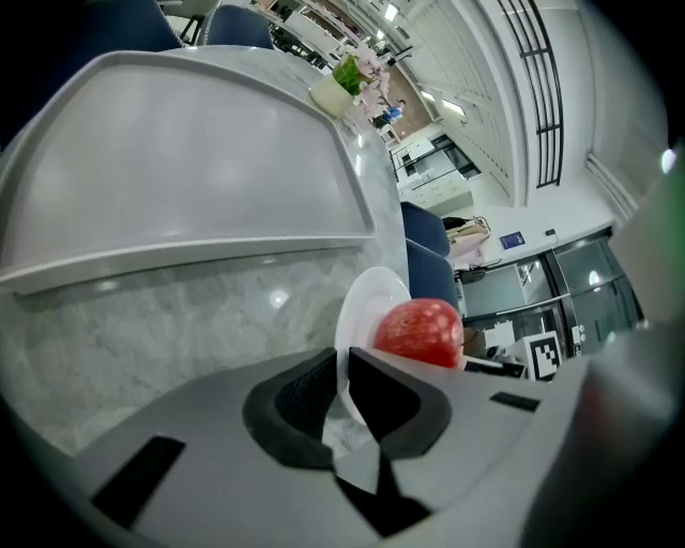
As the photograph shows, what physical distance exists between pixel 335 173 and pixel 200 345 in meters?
0.274

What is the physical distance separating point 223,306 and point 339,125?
49.9cm

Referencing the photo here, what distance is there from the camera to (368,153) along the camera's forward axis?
1.465 feet

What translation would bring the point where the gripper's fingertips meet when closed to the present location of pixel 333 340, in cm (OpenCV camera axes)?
(-1.8, 2.4, 5.9)

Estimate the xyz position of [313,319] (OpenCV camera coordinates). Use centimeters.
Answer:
(-3.0, 4.9, 15.8)

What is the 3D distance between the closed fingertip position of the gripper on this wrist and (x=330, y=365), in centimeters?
2.5

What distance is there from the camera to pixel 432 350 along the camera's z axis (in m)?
0.112

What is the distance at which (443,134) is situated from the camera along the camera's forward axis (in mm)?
4236

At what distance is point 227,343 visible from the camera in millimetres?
96

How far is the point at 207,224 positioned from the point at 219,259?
30 mm

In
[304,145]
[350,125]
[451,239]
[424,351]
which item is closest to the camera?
[424,351]

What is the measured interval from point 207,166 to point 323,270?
157 millimetres

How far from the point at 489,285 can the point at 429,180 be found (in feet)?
10.135

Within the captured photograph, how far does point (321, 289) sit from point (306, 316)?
0.117 ft

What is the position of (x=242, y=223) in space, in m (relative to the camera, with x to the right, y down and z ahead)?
(-0.085, -0.041, 0.122)

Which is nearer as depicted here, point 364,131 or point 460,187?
point 364,131

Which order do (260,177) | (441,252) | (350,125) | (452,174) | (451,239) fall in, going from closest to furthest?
(260,177)
(350,125)
(441,252)
(451,239)
(452,174)

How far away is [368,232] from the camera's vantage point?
24.1 centimetres

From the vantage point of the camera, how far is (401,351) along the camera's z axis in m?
0.119

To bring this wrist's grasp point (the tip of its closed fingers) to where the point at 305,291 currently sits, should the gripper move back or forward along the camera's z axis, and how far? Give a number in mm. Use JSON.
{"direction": "forward", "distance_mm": 50}

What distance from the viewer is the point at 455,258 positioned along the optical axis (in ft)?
9.385

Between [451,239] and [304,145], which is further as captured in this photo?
[451,239]

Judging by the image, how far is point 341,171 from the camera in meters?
0.250

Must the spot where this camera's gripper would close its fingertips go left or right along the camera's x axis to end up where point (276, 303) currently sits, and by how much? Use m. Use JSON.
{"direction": "left", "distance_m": 0.066}

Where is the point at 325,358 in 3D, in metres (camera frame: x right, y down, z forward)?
(-0.010, 0.052, 0.090)

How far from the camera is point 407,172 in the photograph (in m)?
4.539

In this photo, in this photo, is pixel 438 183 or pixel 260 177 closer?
pixel 260 177
